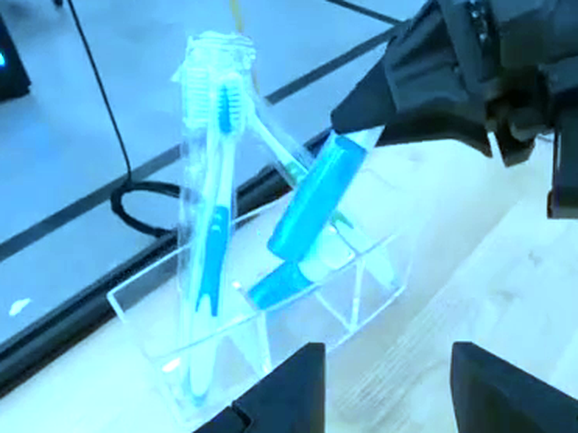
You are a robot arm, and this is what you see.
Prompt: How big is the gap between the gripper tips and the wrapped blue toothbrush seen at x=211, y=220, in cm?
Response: 15.6 cm.

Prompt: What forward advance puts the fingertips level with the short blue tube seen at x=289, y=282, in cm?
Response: 16.0 cm.

